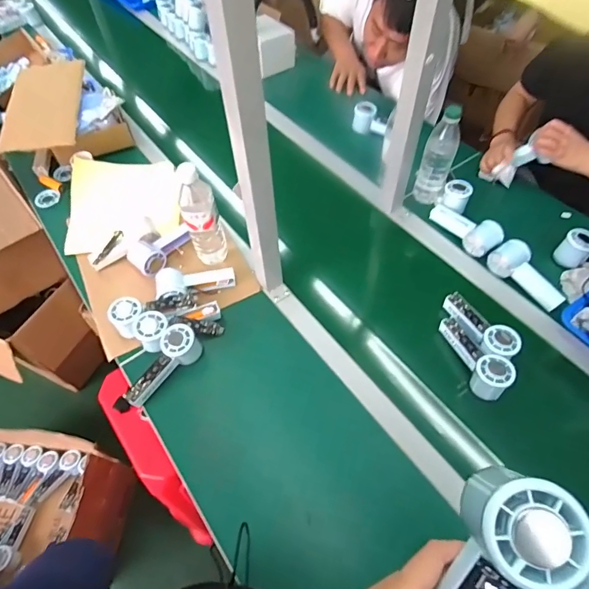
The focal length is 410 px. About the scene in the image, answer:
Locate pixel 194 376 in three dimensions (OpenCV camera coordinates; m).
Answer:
(-0.178, 0.145, 0.720)

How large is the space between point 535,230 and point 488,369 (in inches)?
16.32

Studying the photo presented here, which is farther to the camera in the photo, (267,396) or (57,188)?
(57,188)

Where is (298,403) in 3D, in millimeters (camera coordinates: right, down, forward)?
(7, 190, 702)

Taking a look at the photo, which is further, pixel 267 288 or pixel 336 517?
pixel 267 288

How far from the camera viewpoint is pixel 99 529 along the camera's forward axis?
1079mm

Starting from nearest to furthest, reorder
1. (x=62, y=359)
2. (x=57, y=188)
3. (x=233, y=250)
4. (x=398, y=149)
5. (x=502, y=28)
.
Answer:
(x=398, y=149)
(x=233, y=250)
(x=57, y=188)
(x=62, y=359)
(x=502, y=28)

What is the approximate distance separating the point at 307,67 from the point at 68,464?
1.38 meters

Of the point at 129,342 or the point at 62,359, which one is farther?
the point at 62,359

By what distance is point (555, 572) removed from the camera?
0.22m

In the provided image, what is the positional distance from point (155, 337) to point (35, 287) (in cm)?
71.5

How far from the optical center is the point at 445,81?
113.0 cm

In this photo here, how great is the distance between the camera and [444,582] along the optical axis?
25.5cm

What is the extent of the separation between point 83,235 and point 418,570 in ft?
2.96

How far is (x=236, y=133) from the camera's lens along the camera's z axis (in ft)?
1.72

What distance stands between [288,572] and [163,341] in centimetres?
40.6

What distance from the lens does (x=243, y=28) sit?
0.42 m

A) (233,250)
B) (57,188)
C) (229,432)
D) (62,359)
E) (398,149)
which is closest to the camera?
(229,432)

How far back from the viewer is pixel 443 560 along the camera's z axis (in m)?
0.27

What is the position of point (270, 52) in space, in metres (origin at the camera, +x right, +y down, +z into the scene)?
(-0.069, -0.707, 1.184)

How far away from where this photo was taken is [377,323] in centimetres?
117.9

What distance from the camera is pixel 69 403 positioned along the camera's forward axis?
1.38 m

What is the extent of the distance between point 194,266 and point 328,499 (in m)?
0.51
